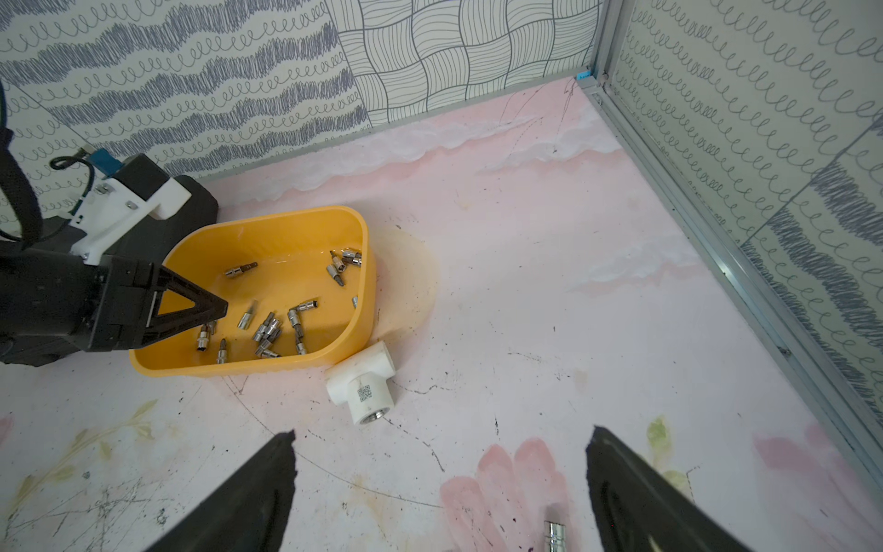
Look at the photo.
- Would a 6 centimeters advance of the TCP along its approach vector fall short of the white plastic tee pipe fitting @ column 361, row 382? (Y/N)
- Y
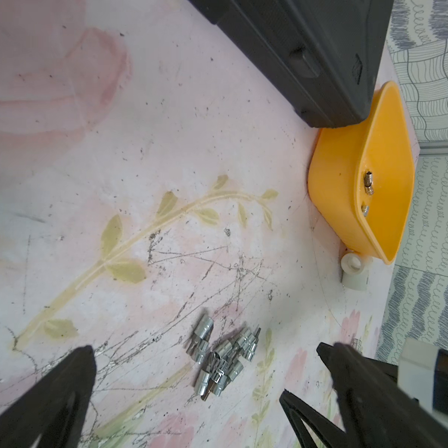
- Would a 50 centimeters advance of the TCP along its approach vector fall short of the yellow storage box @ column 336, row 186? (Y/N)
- N
